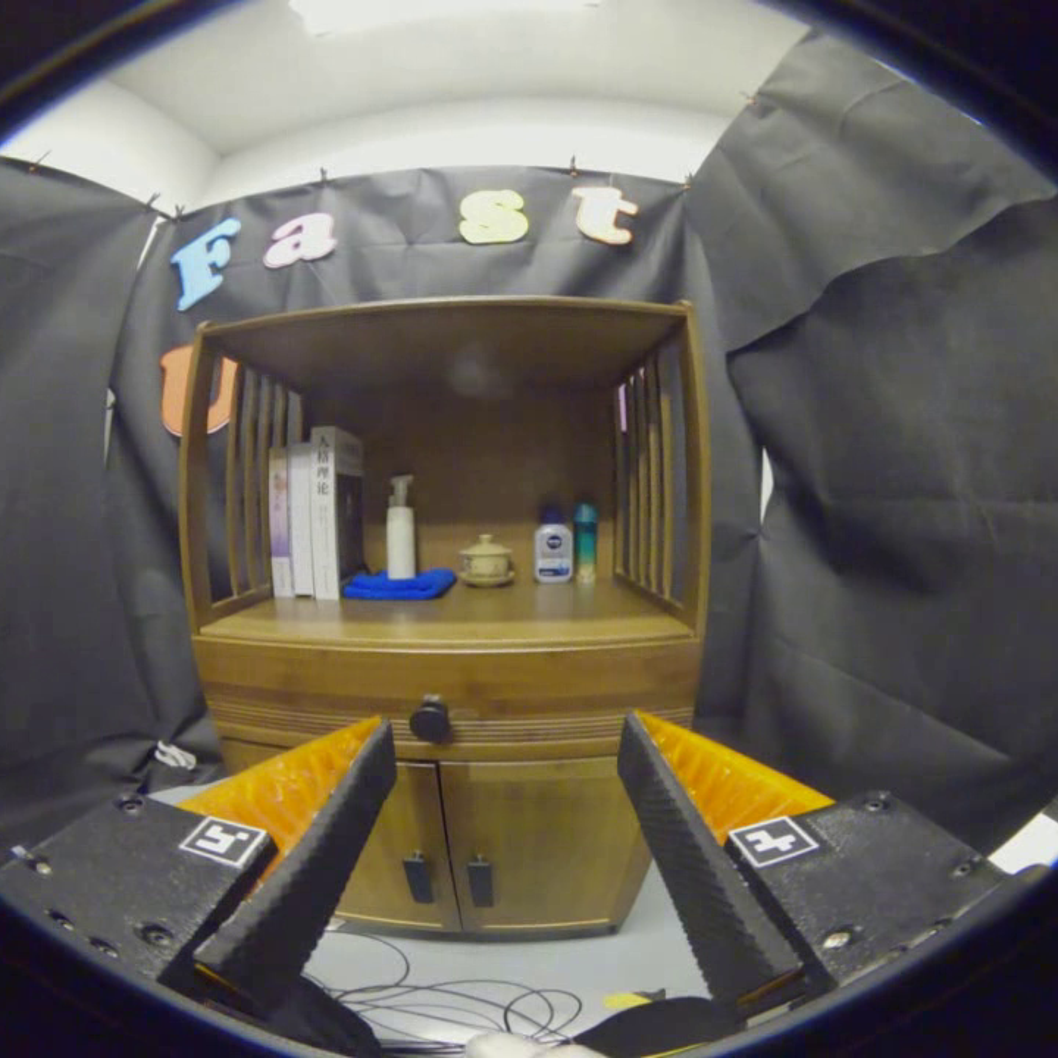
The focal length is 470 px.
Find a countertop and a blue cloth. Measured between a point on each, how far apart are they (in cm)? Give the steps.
Countertop: pixel (500, 610), depth ≈ 60.1 cm
Blue cloth: pixel (398, 585), depth ≈ 68.3 cm
Offset in the image plane ≈ 15.4 cm
Depth offset = 68.3 - 60.1 = 8.2 cm
Straight-line distance = √(offset in the image plane² + depth offset²) = √(15.4² + 8.2²) = 17.4 cm
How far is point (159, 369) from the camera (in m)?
1.037
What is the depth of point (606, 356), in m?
0.643
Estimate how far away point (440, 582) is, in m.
0.728
